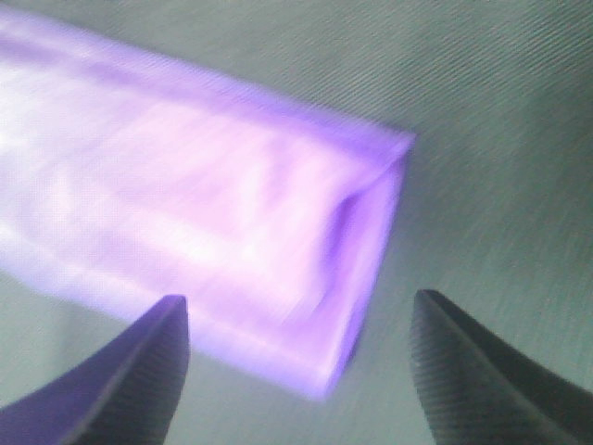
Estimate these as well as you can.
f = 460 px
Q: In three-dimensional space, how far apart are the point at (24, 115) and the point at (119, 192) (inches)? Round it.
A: 3 in
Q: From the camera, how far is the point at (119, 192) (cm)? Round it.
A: 25 cm
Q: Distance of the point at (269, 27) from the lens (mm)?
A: 211 mm
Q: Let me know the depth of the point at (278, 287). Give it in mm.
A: 230 mm
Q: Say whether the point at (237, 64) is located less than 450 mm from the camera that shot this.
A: yes
